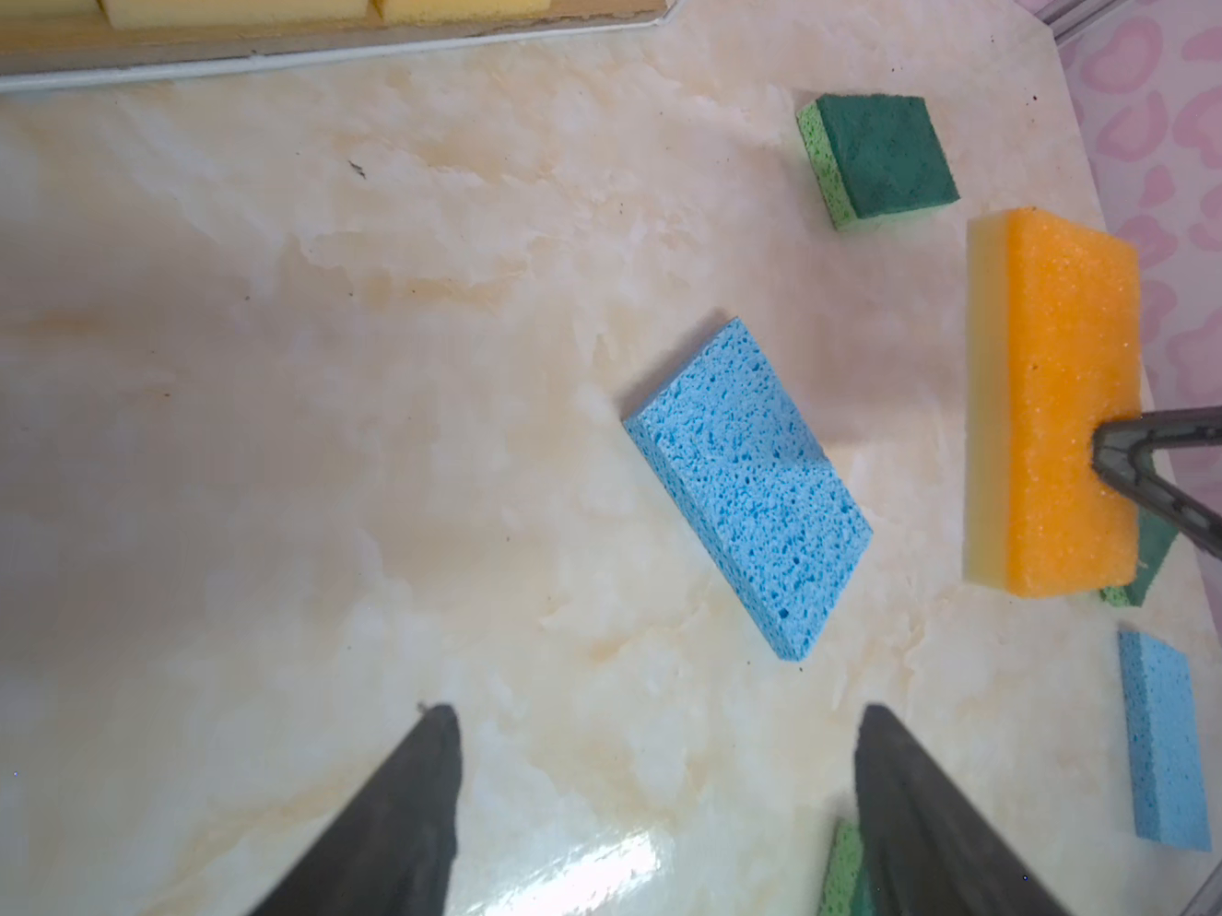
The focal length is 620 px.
**How long is it, the blue sponge at [729, 446]?
A. 12 centimeters B. 36 centimeters C. 7 centimeters D. 21 centimeters**
A

**Along its longest axis, how long is the orange sponge at [1055, 277]?
A. 12 centimeters B. 18 centimeters**
A

**ok so the orange sponge at [1055, 277] and the green sponge at [871, 143], which one is further away from the camera in this shot
A. the orange sponge B. the green sponge**
B

